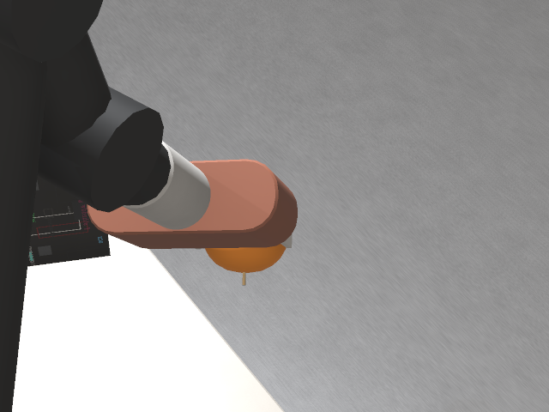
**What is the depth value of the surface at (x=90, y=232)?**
about 30.9 inches

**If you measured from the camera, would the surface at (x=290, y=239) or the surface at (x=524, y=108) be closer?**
the surface at (x=290, y=239)

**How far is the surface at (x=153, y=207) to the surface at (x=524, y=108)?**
about 64.7 inches

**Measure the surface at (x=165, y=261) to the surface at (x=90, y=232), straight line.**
about 35.5 inches

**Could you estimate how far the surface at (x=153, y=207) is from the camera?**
about 19.6 inches

